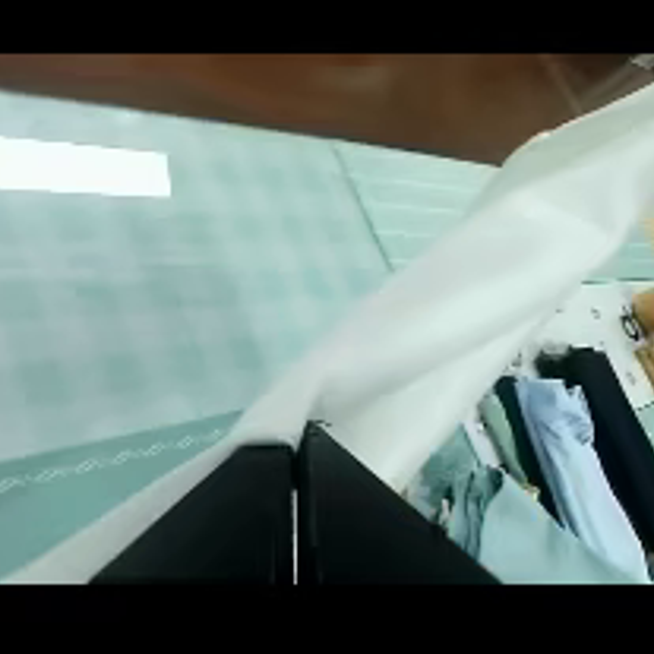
Checking the spot at pixel (x=314, y=197) against the spot at pixel (x=39, y=402), the one with less depth is the spot at pixel (x=39, y=402).
The distance from the camera to the spot at pixel (x=83, y=317) is 68.8 cm.
From the viewpoint of this photo, the spot at pixel (x=434, y=491) is 91.8 cm away.
